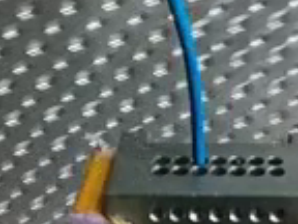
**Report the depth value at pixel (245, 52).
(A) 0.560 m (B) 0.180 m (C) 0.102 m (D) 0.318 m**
D

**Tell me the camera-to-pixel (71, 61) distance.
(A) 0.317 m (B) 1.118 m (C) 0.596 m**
A

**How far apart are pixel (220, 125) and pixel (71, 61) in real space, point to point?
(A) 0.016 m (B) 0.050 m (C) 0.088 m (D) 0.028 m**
C

